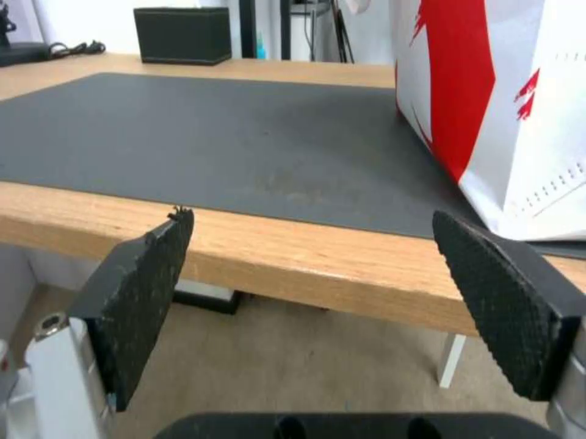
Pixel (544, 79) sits 19.1 centimeters from the camera.
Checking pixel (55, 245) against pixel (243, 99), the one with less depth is pixel (55, 245).
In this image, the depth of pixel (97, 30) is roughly 91.5 centimeters.
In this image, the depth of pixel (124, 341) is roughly 8.1 centimeters.
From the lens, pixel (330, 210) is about 27.0 centimeters away.
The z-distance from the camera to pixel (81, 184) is 30.5 centimeters.
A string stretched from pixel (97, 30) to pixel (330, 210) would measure 100.7 centimeters.
